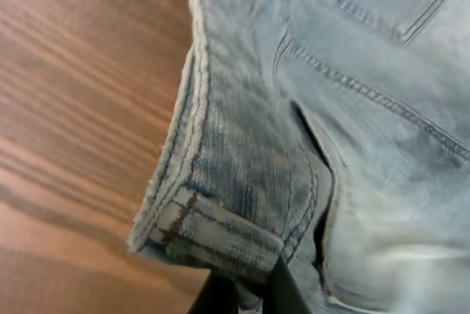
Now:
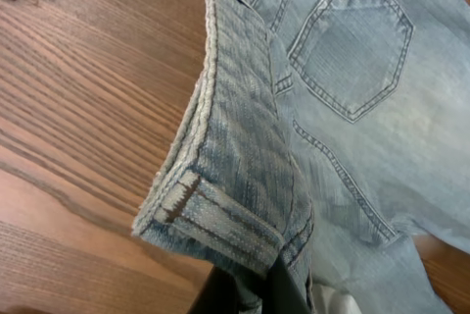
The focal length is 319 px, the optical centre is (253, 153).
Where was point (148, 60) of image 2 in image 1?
[103, 10]
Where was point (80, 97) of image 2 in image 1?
[12, 60]
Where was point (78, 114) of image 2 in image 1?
[11, 82]
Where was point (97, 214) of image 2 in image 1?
[48, 209]
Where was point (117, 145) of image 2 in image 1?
[67, 123]
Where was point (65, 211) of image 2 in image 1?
[4, 207]
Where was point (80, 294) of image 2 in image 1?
[34, 303]
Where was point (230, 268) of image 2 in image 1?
on the gripper
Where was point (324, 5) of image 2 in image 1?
out of view
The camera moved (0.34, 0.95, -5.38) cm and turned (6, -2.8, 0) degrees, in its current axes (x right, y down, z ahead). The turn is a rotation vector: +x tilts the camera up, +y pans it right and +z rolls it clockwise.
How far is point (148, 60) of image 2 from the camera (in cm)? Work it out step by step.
In image 1: (103, 10)
Lens distortion: small
With the camera's turn undone = (103, 10) rotated by (-6, 2.8, 0) degrees = (127, 51)
Parallax in x = 127 - 148 = -21 px
Pixels from centre = 127 - 253 = -126 px
Depth = (focal length * move right - pixels from centre * move ahead) / parallax = (319 * 0.34 - (-126) * (-5.38)) / (-21) = (108.46 - 677.88) / (-21) = -569.42 / (-21) = 27.1 cm
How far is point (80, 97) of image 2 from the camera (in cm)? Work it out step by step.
In image 1: (12, 60)
Lens distortion: small
With the camera's turn undone = (12, 60) rotated by (-6, 2.8, 0) degrees = (41, 98)
Parallax in x = 41 - 80 = -39 px
Pixels from centre = 41 - 253 = -212 px
Depth = (focal length * move right - pixels from centre * move ahead) / parallax = (319 * 0.34 - (-212) * (-5.38)) / (-39) = (108.46 - 1140.56) / (-39) = -1032.1 / (-39) = 26.5 cm
